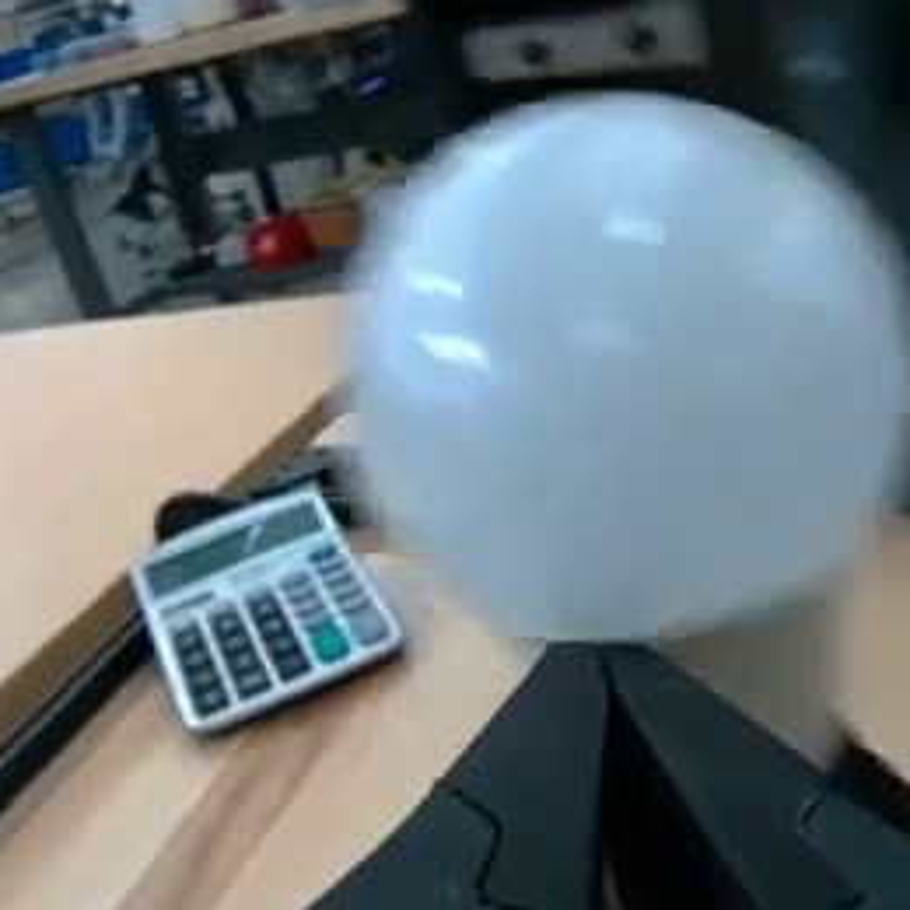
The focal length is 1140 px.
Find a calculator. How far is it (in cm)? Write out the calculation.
Position in the image: (267, 617)
Opposite edges: (159, 648), (360, 567)
Size in pixels = √((360 − 159)² + (648 − 567)²) = 217 px
Physical size ≈ 11.7 cm
Depth = focal length × physical size / size in pixels = 1140 × 11.7 / 217 = 61.5 cm
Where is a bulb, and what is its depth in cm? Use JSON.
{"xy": [635, 341], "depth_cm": 11.3}
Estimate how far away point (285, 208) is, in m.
3.236
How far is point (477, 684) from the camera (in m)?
0.555
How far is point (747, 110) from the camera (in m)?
0.183
